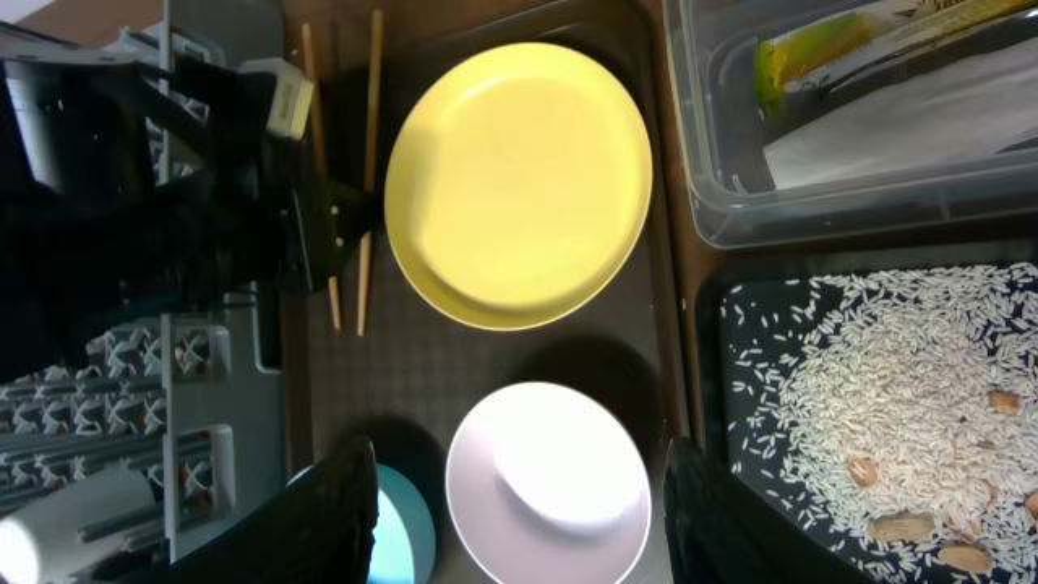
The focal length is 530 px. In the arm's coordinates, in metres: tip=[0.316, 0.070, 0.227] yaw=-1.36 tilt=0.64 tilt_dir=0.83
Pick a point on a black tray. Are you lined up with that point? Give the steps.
Black tray: at (401, 380)
Going straight down, the gripper lands at: (673, 378)
Error right in the picture ≈ -0.191 m
Error up in the picture ≈ -0.009 m
Picture right, in the arm's axes = (cos(yaw), sin(yaw)) = (cos(-1.36), sin(-1.36)) = (0.209, -0.978)
Picture up, in the arm's axes = (-sin(yaw), cos(yaw)) = (0.978, 0.209)
Move = error right × picture right + error up × picture up = -0.191 × (0.209, -0.978) + (-0.009) × (0.978, 0.209) = (-0.049, 0.185) m
New position = tip + move = (0.316, 0.070) + (-0.049, 0.185) = (0.267, 0.255) m
Distance to move = √((-0.049)² + 0.185²) = 0.191 m
Lined up (within 0.02 m)? 0.191 ≥ 0.02, so no
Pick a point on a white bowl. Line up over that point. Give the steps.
White bowl: at (549, 500)
Going straight down, the gripper lands at: (673, 378)
Error right in the picture ≈ -0.076 m
Error up in the picture ≈ -0.078 m
Picture right, in the arm's axes = (cos(yaw), sin(yaw)) = (cos(-1.36), sin(-1.36)) = (0.209, -0.978)
Picture up, in the arm's axes = (-sin(yaw), cos(yaw)) = (0.978, 0.209)
Move = error right × picture right + error up × picture up = -0.076 × (0.209, -0.978) + (-0.078) × (0.978, 0.209) = (-0.092, 0.058) m
New position = tip + move = (0.316, 0.070) + (-0.092, 0.058) = (0.224, 0.128) m
Distance to move = √((-0.092)² + 0.058²) = 0.109 m
Lined up to begin with (within 0.02 m)? 0.109 ≥ 0.02, so no
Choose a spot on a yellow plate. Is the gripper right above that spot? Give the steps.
Yellow plate: at (521, 177)
Going straight down, the gripper lands at: (673, 378)
Error right in the picture ≈ -0.096 m
Error up in the picture ≈ 0.130 m
Picture right, in the arm's axes = (cos(yaw), sin(yaw)) = (cos(-1.36), sin(-1.36)) = (0.209, -0.978)
Picture up, in the arm's axes = (-sin(yaw), cos(yaw)) = (0.978, 0.209)
Move = error right × picture right + error up × picture up = -0.096 × (0.209, -0.978) + 0.130 × (0.978, 0.209) = (0.107, 0.121) m
New position = tip + move = (0.316, 0.070) + (0.107, 0.121) = (0.423, 0.191) m
Distance to move = √(0.107² + 0.121²) = 0.162 m
Lined up (within 0.02 m)? 0.162 ≥ 0.02, so no
